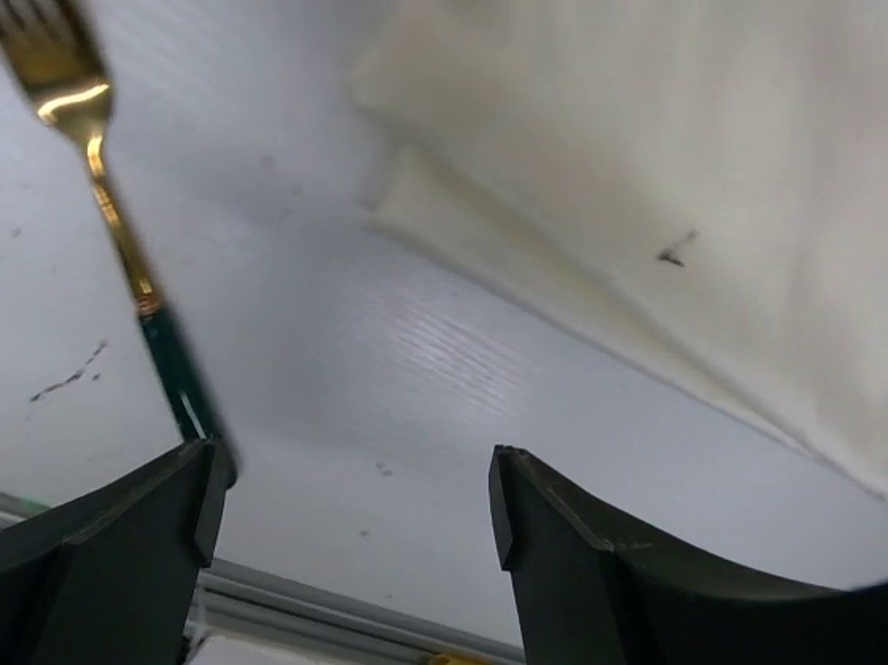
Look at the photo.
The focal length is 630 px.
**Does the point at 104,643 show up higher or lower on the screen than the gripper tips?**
The point at 104,643 is lower in the image.

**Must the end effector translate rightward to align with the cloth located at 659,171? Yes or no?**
Yes

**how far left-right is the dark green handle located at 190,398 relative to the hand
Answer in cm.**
Maybe 6.2 cm left.

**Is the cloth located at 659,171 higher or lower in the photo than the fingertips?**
The cloth located at 659,171 is higher in the photo.

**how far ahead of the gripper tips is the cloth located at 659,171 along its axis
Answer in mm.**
87 mm ahead.

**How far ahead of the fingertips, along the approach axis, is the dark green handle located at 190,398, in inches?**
About 2.2 in along the axis.

